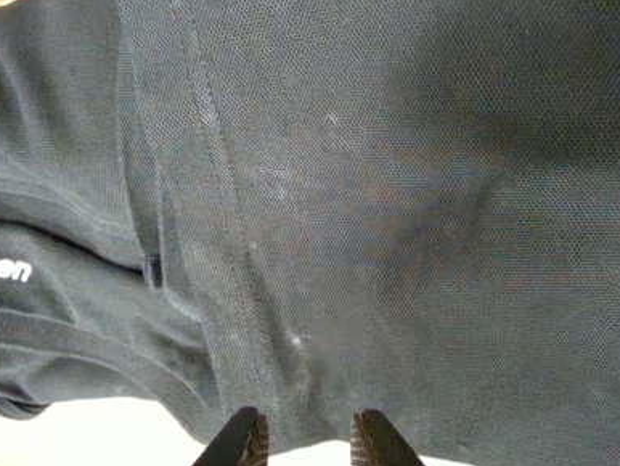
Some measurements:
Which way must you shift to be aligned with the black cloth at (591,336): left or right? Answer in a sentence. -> Horizontally, the black cloth at (591,336) is offset from the gripper to the right.
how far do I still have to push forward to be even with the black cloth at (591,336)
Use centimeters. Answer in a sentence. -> Ignoring sideways offset, the black cloth at (591,336) is ahead of the fingertips along the gripper's pointing direction by 5.1 centimeters.
